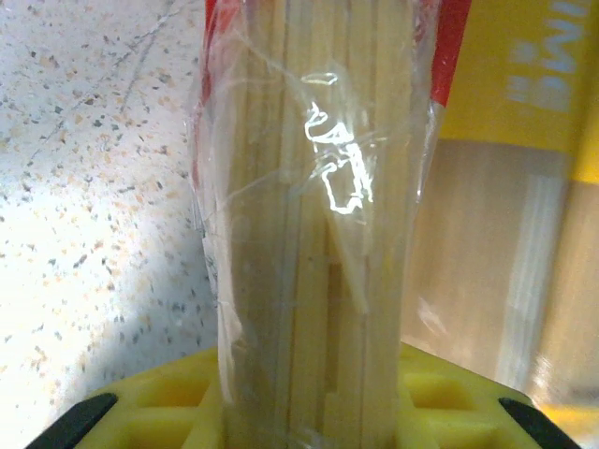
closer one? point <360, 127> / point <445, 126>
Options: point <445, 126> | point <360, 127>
point <360, 127>
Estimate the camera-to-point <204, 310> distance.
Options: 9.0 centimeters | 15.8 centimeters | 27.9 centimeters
15.8 centimeters
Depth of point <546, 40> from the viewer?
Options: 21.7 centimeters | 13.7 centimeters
13.7 centimeters
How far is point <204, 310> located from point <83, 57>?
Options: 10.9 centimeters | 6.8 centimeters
10.9 centimeters
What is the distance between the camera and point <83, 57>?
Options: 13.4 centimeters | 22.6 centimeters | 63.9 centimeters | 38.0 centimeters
13.4 centimeters
